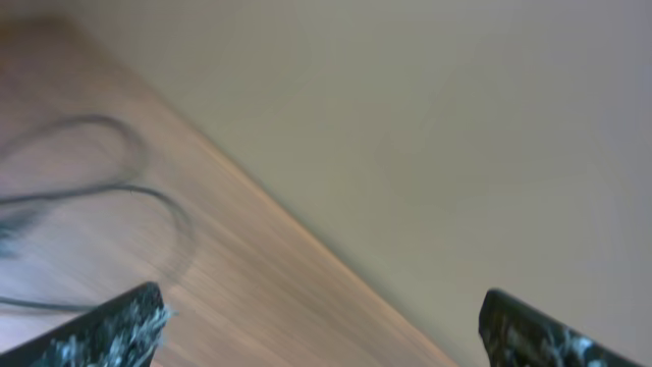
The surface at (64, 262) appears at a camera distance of 306 millimetres.
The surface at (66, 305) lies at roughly 291 millimetres from the camera.
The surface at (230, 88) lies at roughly 422 millimetres from the camera.
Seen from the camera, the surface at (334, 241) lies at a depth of 513 millimetres.
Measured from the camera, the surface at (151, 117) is 445 millimetres away.
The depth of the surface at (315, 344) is 419 millimetres.
